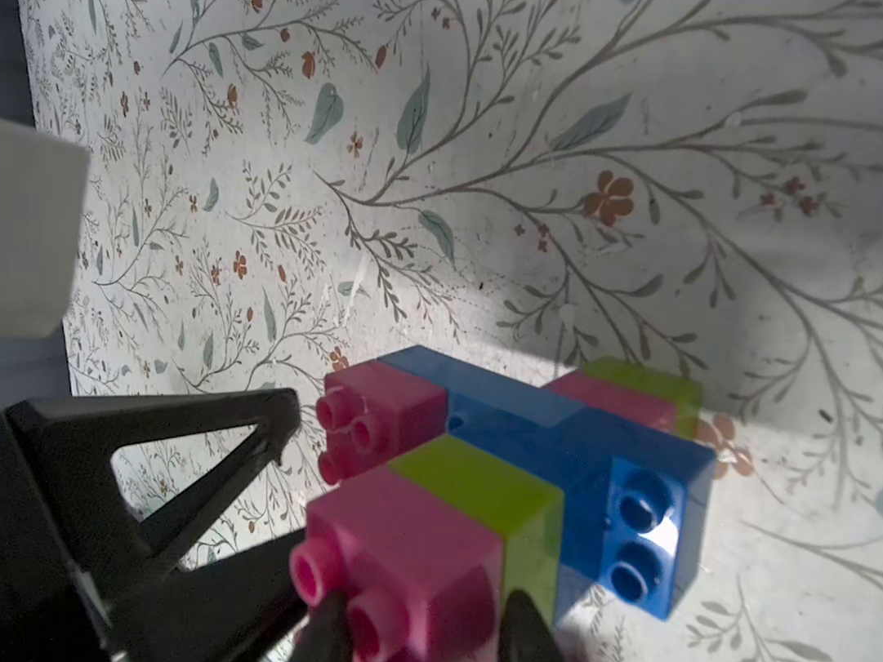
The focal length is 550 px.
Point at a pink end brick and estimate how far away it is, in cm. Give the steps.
Location: (378, 407)
Edge pixels: (326, 431), (435, 384)
Size in pixels = √((435 - 326)² + (431 - 384)²) = 119 px
True size ≈ 3.3 cm
Depth = focal length · true size / size in pixels = 550 · 3.3 / 119 = 15.3 cm
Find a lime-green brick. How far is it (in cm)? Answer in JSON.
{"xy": [515, 503], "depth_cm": 10.2}
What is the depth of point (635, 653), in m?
0.19
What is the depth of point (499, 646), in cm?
9.3
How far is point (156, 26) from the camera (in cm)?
37.0
